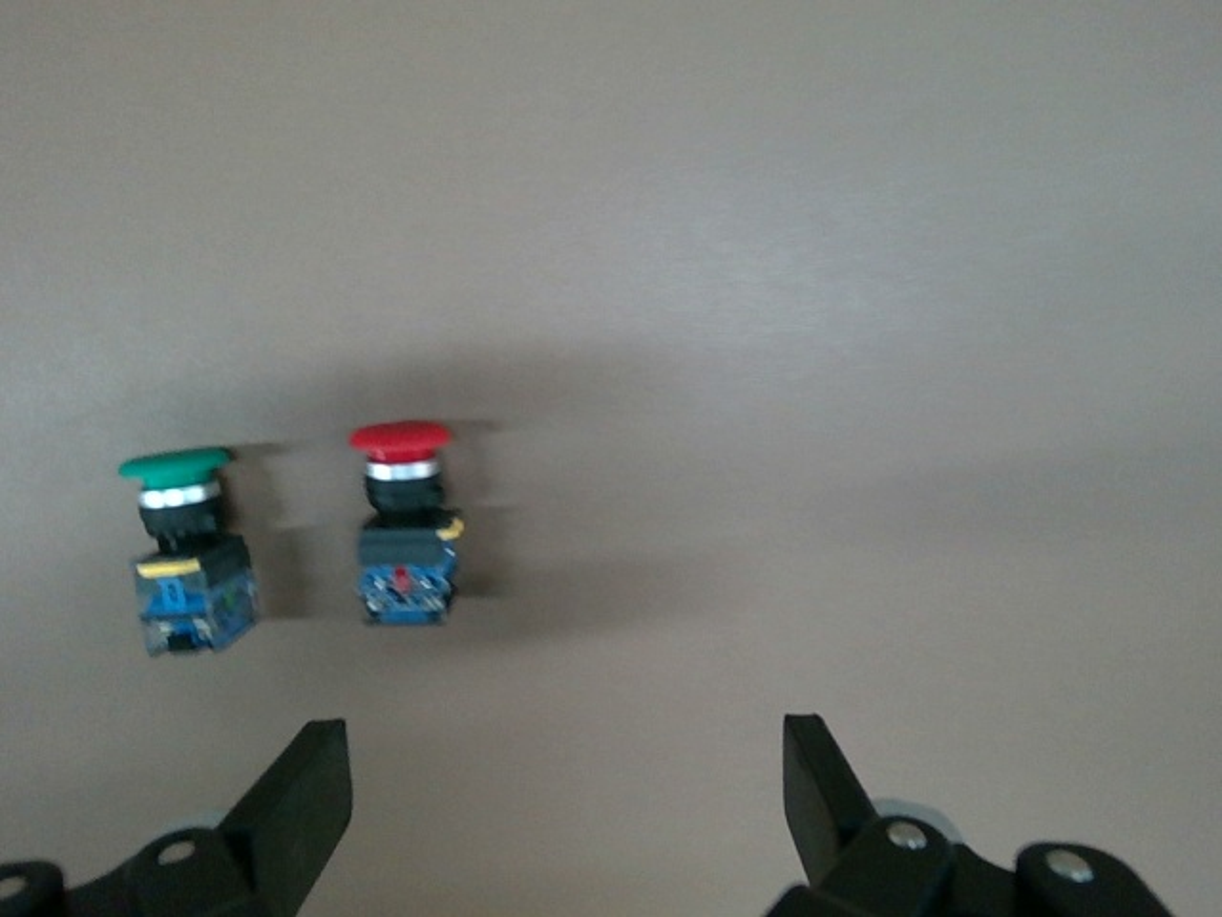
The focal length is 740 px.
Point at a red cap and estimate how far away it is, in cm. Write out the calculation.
Position in the image: (409, 440)
Edge pixels: (350, 442), (447, 442)
Size in pixels = 447 - 350 = 97 px
Physical size ~ 3.8 cm
Depth = focal length * physical size / size in pixels = 740 * 3.8 / 97 = 29.0 cm
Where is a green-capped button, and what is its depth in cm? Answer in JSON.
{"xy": [193, 467], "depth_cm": 28.9}
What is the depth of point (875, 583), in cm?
32.3
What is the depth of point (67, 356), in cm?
30.6
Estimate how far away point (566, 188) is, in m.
0.30
